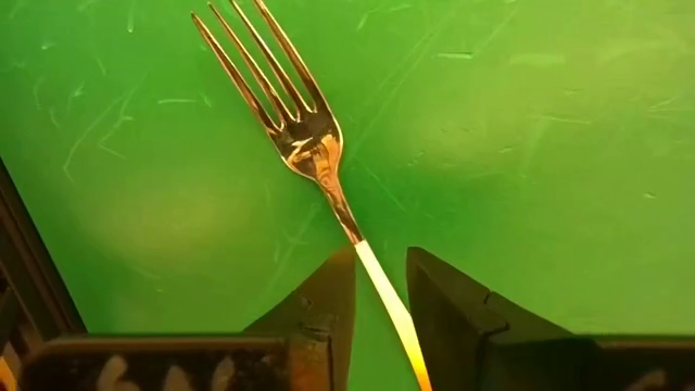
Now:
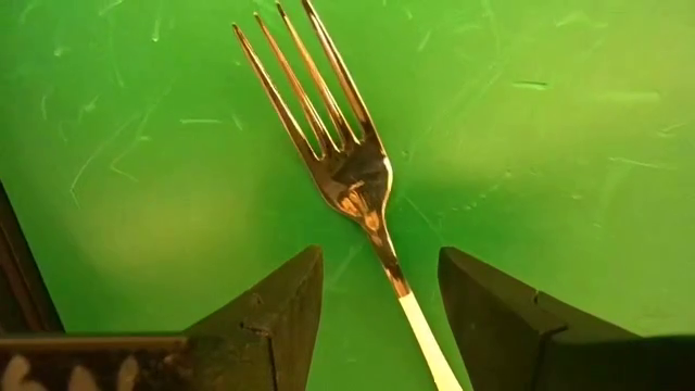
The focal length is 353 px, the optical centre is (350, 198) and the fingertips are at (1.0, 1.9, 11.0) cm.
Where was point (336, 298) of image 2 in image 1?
[302, 250]
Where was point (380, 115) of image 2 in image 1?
[328, 88]
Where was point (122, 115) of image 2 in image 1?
[106, 99]
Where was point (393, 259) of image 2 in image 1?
[347, 212]
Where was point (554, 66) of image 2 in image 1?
[476, 37]
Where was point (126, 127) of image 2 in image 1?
[110, 110]
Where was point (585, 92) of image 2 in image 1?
[503, 58]
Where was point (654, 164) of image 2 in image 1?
[567, 120]
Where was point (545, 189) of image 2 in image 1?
[475, 146]
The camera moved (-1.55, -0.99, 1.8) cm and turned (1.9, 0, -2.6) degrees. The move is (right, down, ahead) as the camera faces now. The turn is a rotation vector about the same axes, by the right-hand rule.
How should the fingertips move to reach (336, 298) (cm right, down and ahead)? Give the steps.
Same point in image 1: (302, 250)
Lens distortion: small
With the camera's turn undone = (302, 250) rotated by (-1.9, 0, 2.6) degrees = (299, 260)
Shift in y = 260 - 298 = -38 px
Pixels from centre = 260 - 198 = 62 px
Depth = (focal length · move down - pixels from centre · move ahead) / shift = (353 · (-0.99) - 62 · 1.8) / (-38) = (-349.47 - 111.6) / (-38) = -461.07 / (-38) = 12.1 cm
Right of the camera = (x - centre x) · depth / focal length = (336 - 350) · 12.1 / 353 = -0.5 cm
Down from the camera = (y - centre y) · depth / focal length = (298 - 198) · 12.1 / 353 = 3.4 cm
Offset = (right, down, depth) - fingertips = (-0.5, 3.4, 12.1) - (1.0, 1.9, 11.0) = (-1.5, 1.5, 1.1) cm
Would closing now pinch that exact spot? no
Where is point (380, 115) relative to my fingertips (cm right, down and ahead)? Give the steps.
Same point in image 1: (328, 88)
Lens distortion: small
With the camera's turn undone = (328, 88) rotated by (-1.9, 0, 2.6) degrees = (333, 100)
Shift in x = 333 - 380 = -47 px
Pixels from centre = 333 - 350 = -17 px
Depth = (focal length · move right - pixels from centre · move ahead) / shift = (353 · (-1.55) - (-17) · 1.8) / (-47) = (-547.15 - (-30.6)) / (-47) = -516.55 / (-47) = 11.0 cm
Right of the camera = (x - centre x) · depth / focal length = (380 - 350) · 11.0 / 353 = 0.9 cm
Down from the camera = (y - centre y) · depth / focal length = (115 - 198) · 11.0 / 353 = -2.6 cm
Offset = (right, down, depth) - fingertips = (0.9, -2.6, 11.0) - (1.0, 1.9, 11.0) = (-0.1, -4.5, 0.0) cm
Would closing now pinch that exact spot? no
